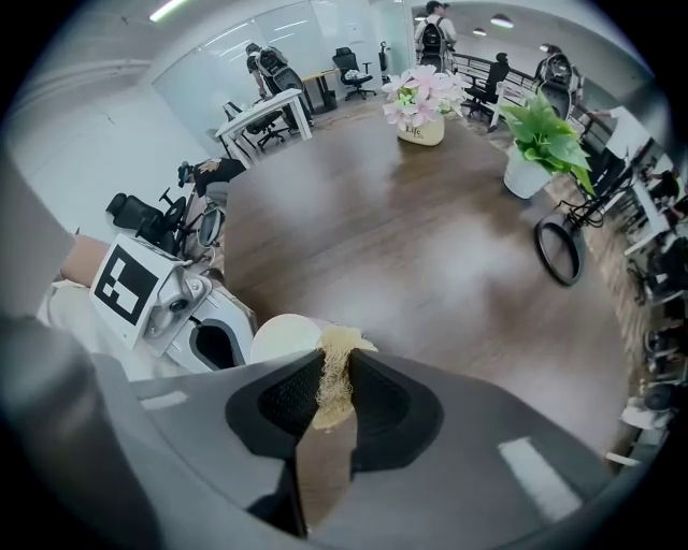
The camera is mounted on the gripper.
Q: How far is the sponge at (334, 370) from point (227, 240)?
A: Roughly 15.0 in
Q: Estimate, in the real 3D scene, the distance from point (357, 127) to point (391, 179).
A: Roughly 12.4 in
Q: Tell me which of point (391, 179) and the sponge at (334, 370) sits nearer to the lens.
A: The sponge at (334, 370)
Q: How much further from the camera does point (198, 201) appear to be than point (481, 218)?
A: Roughly 73.7 in
Q: What's the distance from my viewpoint to point (357, 127)?
A: Roughly 17.0 in
Q: Distance from camera: which is greater, point (393, 275) or point (227, 240)?
A: Point (227, 240)
Q: If I'm looking through this camera, how far away is point (363, 271)?
A: Roughly 9.4 in
